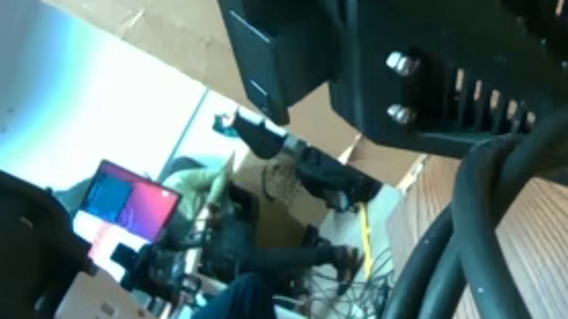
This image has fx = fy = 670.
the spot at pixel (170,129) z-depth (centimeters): 401.2
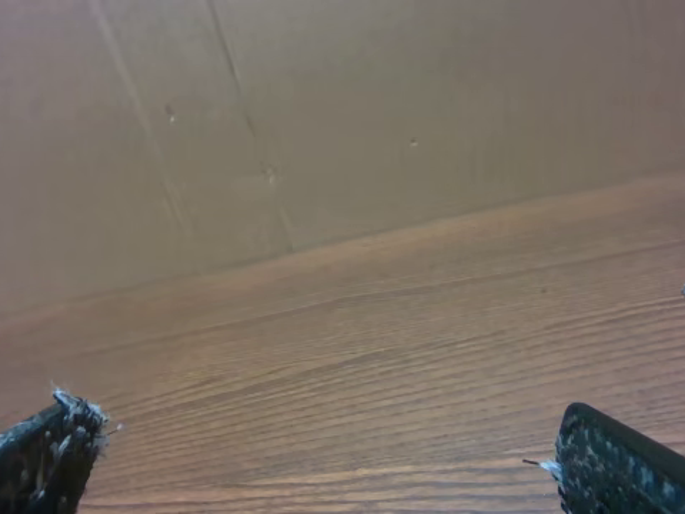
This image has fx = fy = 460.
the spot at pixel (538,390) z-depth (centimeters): 32.1
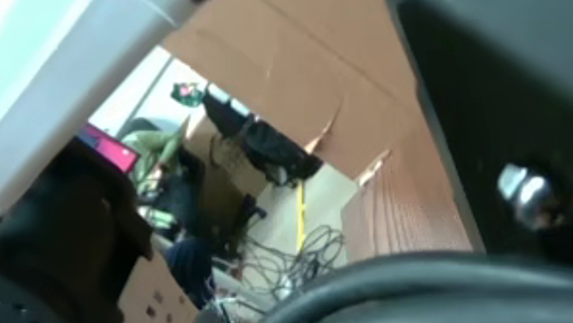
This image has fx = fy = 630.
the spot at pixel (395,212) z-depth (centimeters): 86.1
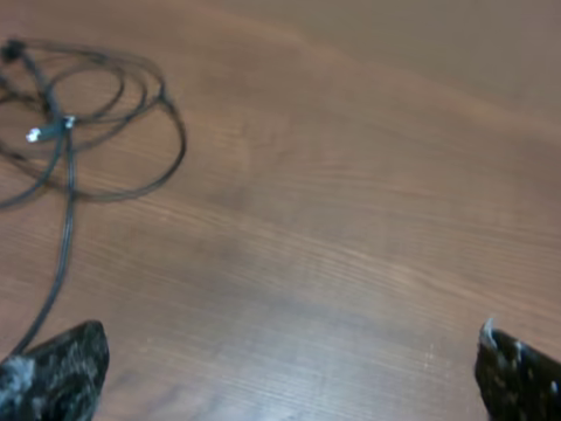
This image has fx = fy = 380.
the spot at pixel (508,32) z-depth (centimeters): 53.1
